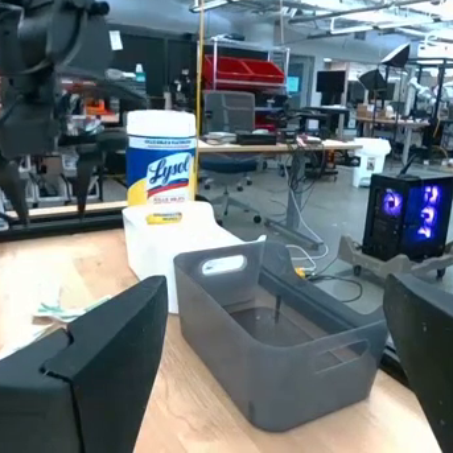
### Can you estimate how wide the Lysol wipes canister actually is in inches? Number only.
4.0

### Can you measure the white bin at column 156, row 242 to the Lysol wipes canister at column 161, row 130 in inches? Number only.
7.1

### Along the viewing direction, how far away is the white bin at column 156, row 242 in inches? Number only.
21.5

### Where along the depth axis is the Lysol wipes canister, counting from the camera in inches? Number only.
24.6

